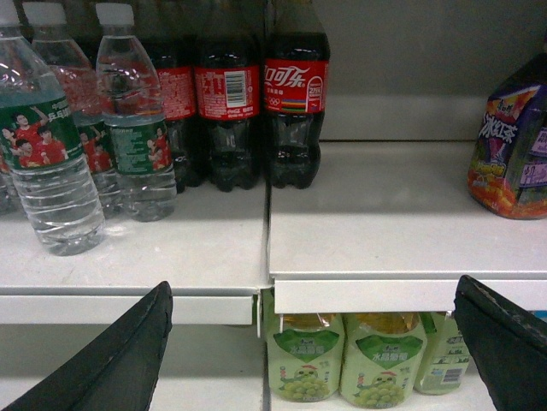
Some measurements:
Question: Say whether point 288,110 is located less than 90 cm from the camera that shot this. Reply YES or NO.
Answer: YES

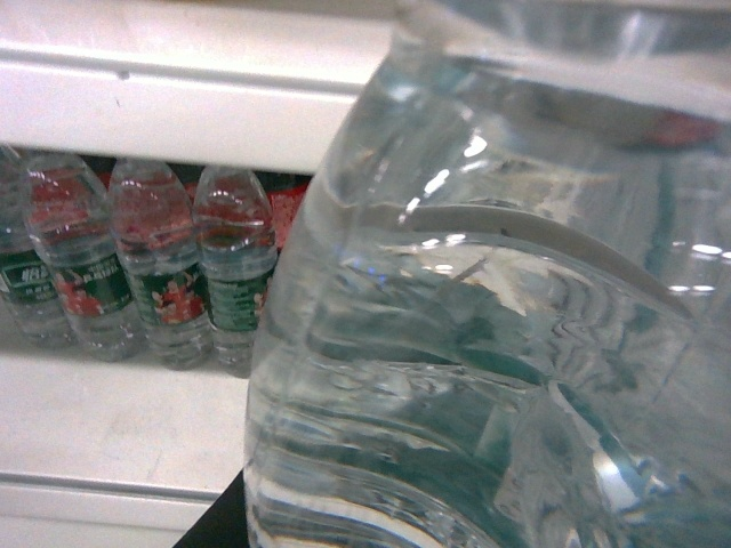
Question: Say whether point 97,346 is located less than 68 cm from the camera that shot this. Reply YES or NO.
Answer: YES

